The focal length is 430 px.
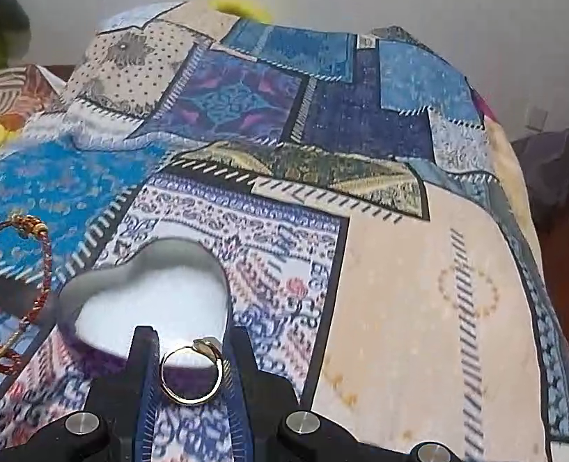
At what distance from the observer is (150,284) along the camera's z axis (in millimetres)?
248

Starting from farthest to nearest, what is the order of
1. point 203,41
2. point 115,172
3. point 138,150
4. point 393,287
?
point 203,41 > point 138,150 > point 115,172 > point 393,287

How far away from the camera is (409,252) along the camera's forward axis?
336mm

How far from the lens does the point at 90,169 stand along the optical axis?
0.391 m

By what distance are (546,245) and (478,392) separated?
1.314 m

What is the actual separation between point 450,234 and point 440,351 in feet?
0.428

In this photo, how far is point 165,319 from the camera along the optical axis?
0.227 metres

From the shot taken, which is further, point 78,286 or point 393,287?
point 393,287

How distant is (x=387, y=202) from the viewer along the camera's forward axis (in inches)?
15.09

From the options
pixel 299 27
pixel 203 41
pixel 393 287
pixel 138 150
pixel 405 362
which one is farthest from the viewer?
pixel 299 27

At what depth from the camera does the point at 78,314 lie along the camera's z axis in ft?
0.702

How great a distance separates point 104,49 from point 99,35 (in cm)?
5.2

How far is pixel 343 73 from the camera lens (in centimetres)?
74.3

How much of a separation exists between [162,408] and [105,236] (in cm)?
15.0

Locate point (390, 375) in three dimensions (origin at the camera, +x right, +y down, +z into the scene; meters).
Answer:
(0.067, 0.085, 0.245)

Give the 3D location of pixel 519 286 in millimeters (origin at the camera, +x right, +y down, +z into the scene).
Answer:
(200, 44, 321)

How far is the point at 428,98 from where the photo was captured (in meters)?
0.668

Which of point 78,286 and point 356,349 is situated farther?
point 356,349

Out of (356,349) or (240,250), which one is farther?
(240,250)

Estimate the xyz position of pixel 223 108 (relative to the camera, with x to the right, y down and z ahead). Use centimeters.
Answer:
(-8.3, -17.8, 60.4)

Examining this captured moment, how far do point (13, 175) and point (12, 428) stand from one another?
0.264 meters

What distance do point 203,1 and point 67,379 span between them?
4.888ft

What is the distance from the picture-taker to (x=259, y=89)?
0.639 metres
